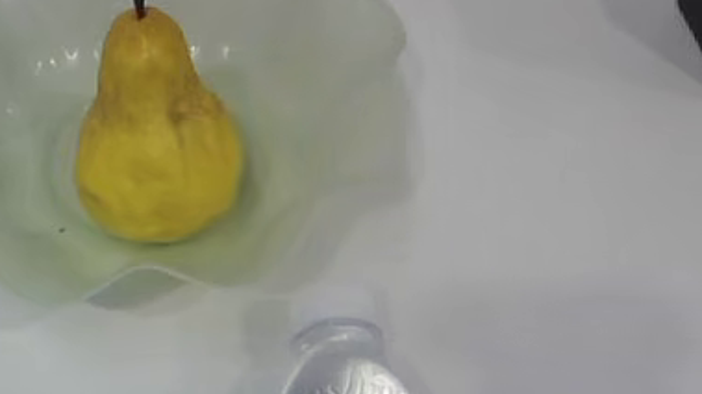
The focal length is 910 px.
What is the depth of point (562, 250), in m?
0.39
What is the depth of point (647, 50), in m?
0.44
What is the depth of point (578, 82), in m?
0.43
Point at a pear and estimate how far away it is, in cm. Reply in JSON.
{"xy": [160, 156], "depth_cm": 33.5}
